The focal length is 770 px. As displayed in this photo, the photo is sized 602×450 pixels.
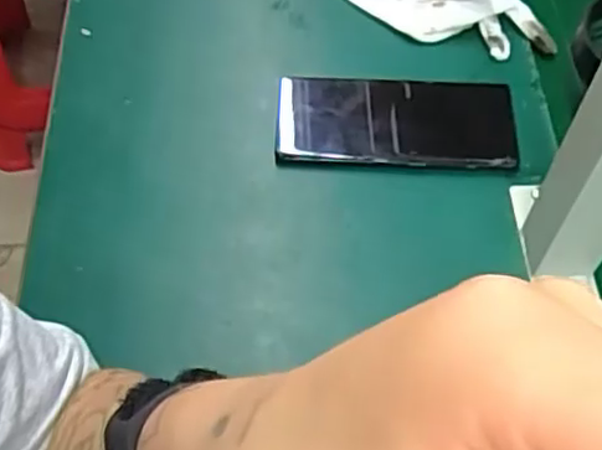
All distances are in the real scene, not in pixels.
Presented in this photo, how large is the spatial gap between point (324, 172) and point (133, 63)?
16.5 centimetres

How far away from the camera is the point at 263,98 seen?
0.541 metres

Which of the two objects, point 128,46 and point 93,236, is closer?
point 93,236

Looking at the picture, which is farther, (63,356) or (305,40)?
(305,40)

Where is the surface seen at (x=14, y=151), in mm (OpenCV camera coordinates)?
(-486, -124, 1316)

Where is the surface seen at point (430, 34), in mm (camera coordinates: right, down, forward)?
(95, -141, 564)

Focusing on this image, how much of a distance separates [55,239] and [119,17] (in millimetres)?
196

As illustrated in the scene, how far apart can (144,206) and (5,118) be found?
34.42 inches

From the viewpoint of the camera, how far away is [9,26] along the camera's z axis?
1.473 metres

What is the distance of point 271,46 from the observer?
560mm

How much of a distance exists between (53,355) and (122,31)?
31.5 centimetres

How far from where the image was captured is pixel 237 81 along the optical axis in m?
0.549

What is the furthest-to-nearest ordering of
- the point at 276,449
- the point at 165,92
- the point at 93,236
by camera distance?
the point at 165,92 > the point at 93,236 > the point at 276,449

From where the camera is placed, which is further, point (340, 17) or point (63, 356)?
point (340, 17)

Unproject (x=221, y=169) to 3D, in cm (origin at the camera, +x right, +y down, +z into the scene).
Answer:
(-5.2, -3.7, 50.5)

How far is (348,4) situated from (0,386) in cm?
39.7

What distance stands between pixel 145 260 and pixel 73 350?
14.3cm

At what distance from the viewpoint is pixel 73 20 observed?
0.567m

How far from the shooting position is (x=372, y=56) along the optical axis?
551mm

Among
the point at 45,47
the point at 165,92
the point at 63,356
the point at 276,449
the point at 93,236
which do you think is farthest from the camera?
the point at 45,47

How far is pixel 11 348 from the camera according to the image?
30.0 centimetres

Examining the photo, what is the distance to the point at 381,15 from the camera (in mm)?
577

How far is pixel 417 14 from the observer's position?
22.50 inches
